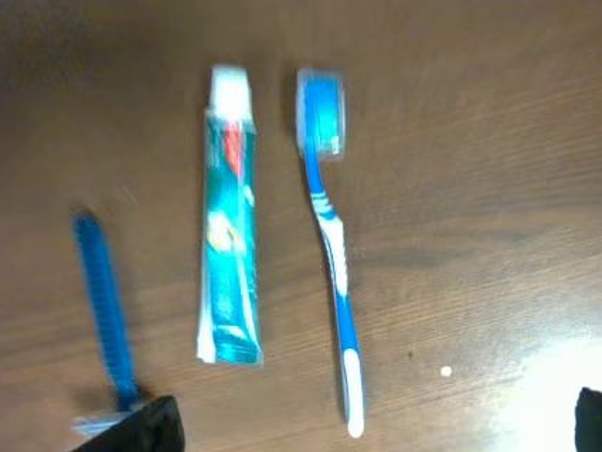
Question: Suppose the gripper picks items starting from the bottom of the frame and working up. Which of the toothpaste tube or the blue handle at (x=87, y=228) does it pick second?
Answer: The blue handle.

Question: With zero at the image's left edge, would a horizontal ruler reading at the blue handle exceed one at the toothpaste tube?
Answer: No.

Question: If someone slid the blue handle farther out on the gripper's same side, would it move right or left as seen by the camera?
Answer: Left.

Question: Which answer, right or left, is the true side of the gripper where the toothpaste tube sits in the camera view?
Answer: Left.

